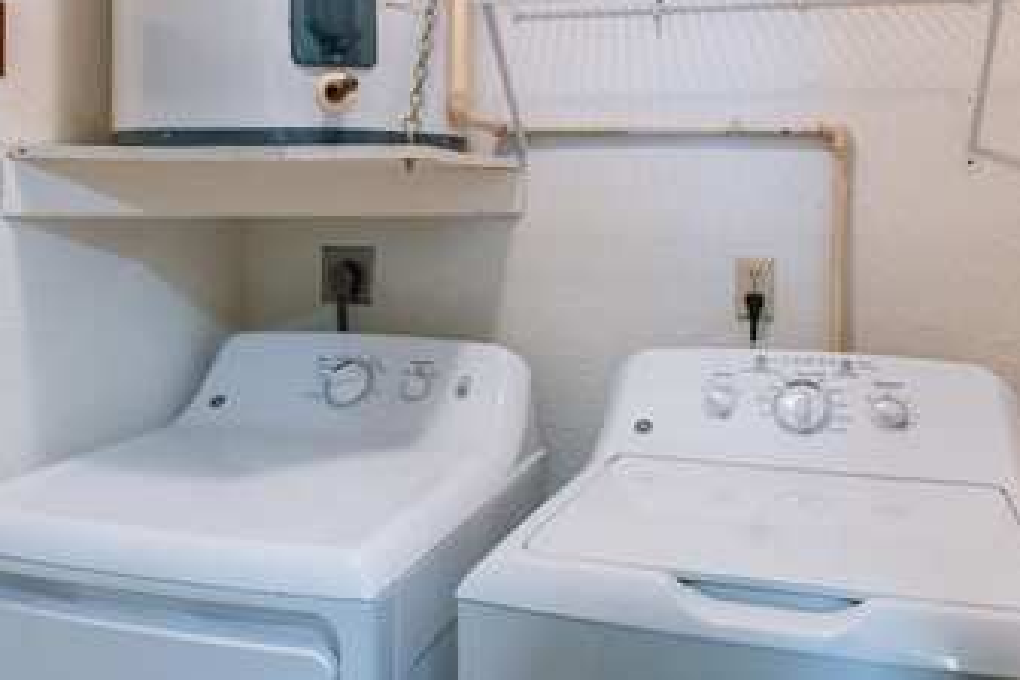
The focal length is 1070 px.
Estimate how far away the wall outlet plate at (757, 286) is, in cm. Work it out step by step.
Opposite edges: (763, 257), (761, 321)
True size ≈ 11.1 cm
Size in the image = √((763 − 761)² + (321 − 257)²) = 64 px
Distance from the camera = focal length × true size / size in the image = 1070 × 11.1 / 64 = 185.6 cm
